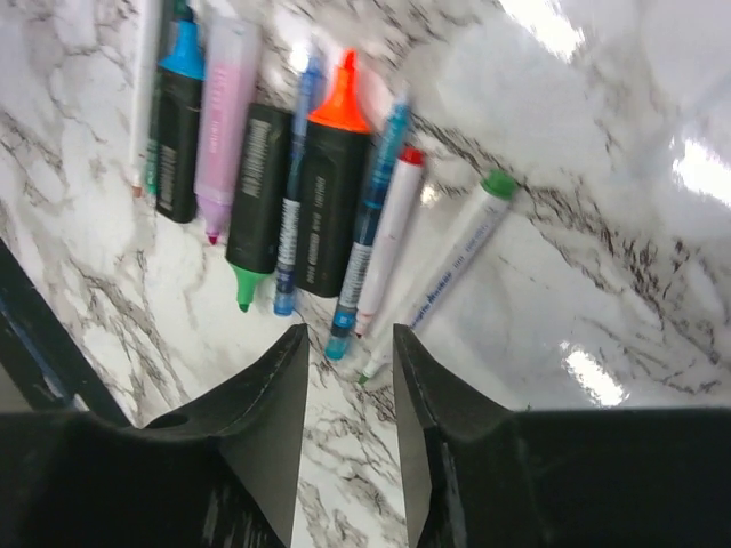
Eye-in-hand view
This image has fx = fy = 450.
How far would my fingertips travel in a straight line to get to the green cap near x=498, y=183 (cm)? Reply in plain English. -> Straight-line range from the fingertips to the green cap near x=498, y=183: 7.2cm.
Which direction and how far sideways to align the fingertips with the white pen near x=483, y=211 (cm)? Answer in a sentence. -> With respect to the gripper tips, the lateral displacement of the white pen near x=483, y=211 is 4.6cm right.
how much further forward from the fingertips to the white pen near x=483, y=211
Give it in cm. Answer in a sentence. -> The axial distance from the jaws to the white pen near x=483, y=211 is 3.6cm.
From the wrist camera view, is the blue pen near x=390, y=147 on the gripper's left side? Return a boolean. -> False
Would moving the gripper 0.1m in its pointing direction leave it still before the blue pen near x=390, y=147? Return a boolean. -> False
